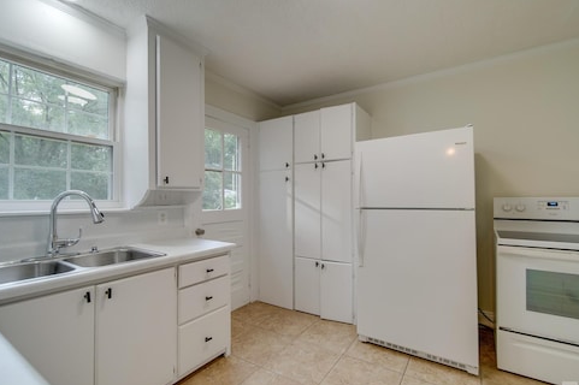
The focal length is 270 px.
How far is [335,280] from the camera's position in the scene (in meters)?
2.62

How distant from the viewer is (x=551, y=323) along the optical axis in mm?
1601

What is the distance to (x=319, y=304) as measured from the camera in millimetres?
2712

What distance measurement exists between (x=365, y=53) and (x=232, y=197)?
1.88 meters

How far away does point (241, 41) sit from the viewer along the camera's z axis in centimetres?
213

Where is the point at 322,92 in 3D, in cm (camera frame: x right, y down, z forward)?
(38, -114, 307)

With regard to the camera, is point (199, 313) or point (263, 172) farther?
point (263, 172)

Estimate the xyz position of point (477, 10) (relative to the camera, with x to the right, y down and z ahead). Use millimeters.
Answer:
(1230, -1187, 1724)

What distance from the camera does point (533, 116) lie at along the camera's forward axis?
218 cm

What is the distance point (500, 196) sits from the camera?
7.45ft

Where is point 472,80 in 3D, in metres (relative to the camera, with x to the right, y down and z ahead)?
(1.70, -1.04, 2.43)

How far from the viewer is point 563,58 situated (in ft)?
6.78

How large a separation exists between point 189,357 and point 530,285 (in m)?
2.27

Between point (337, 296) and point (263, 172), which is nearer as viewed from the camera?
point (337, 296)

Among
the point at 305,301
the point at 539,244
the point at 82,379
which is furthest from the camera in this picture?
the point at 305,301

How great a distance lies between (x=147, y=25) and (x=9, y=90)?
2.90 ft

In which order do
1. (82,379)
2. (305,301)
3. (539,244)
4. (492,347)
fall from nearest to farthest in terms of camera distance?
(82,379), (539,244), (492,347), (305,301)

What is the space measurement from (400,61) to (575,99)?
1382 mm

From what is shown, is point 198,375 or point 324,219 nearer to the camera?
point 198,375

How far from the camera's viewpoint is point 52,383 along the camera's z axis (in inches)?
48.7

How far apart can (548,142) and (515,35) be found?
2.92 feet

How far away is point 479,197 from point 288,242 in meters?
1.88

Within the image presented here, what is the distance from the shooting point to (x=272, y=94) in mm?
3166
